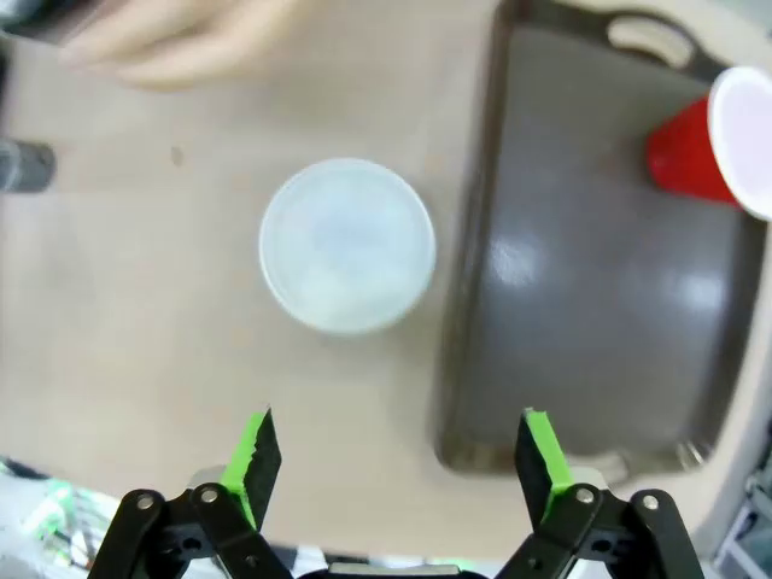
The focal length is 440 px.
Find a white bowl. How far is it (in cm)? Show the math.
Position in the image: (346, 234)
Endpoints: (348, 159), (348, 333)
Span in pixels = 333 - 159 = 174 px
True span ≈ 12.3 cm
Depth = focal length · true span / span in pixels = 440 · 12.3 / 174 = 31.1 cm
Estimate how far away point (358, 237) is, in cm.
31.8
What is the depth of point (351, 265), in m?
0.32
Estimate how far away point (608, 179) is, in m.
0.31
